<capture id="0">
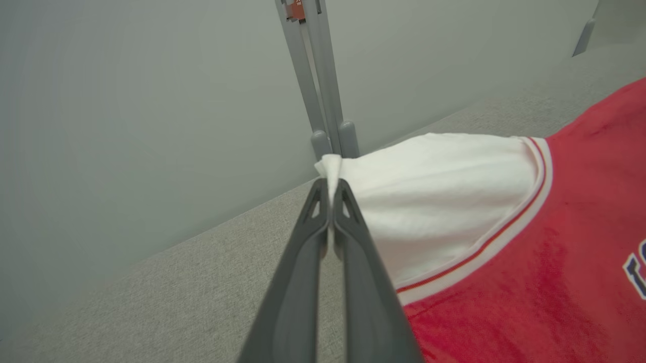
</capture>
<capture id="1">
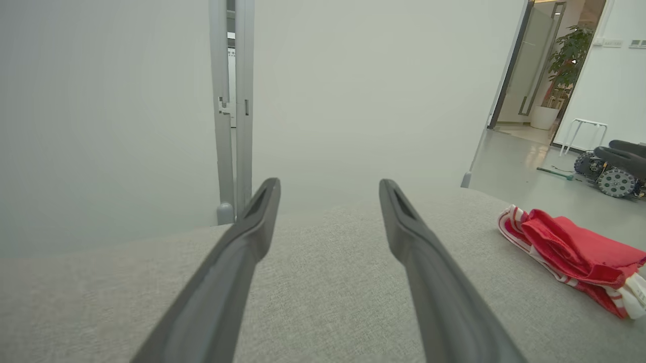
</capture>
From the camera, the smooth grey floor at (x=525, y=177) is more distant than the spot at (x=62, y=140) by 150.5 centimeters.
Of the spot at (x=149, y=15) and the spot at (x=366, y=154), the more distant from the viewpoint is the spot at (x=366, y=154).
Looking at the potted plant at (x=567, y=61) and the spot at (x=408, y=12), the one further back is the potted plant at (x=567, y=61).
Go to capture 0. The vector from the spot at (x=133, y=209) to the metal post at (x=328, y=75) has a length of 48.9 centimeters.
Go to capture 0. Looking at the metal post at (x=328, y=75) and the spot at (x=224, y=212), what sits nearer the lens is the metal post at (x=328, y=75).
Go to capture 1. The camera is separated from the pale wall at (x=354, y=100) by 69.8 centimeters.
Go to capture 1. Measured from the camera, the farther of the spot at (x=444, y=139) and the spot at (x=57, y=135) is the spot at (x=444, y=139).
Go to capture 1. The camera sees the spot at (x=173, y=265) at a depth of 26.5 centimeters.
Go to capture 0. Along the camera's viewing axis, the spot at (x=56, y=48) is 32.1 centimeters out.
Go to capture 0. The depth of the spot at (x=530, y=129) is 27.8 centimeters.
